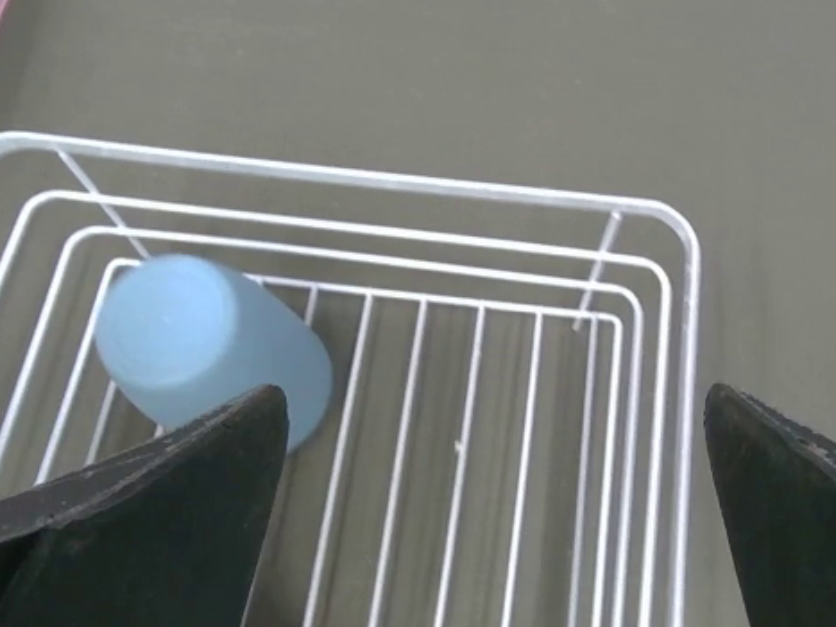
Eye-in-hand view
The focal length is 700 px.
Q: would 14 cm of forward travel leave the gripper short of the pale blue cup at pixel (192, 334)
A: No.
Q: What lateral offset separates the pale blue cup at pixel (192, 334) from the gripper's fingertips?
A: 11.1 cm left or so.
